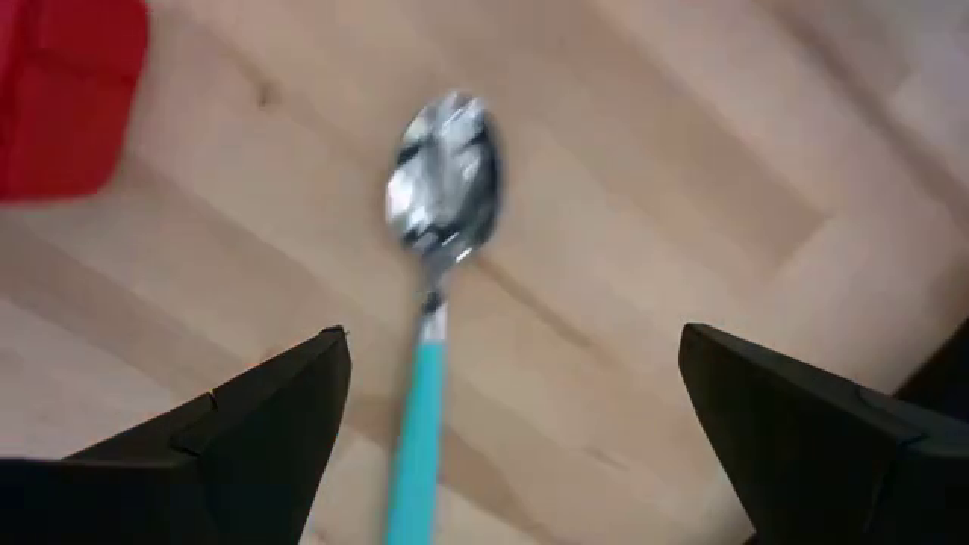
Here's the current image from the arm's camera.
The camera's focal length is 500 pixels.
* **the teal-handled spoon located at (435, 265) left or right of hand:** Left.
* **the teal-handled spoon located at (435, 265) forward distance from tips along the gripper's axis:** 6.9 cm.
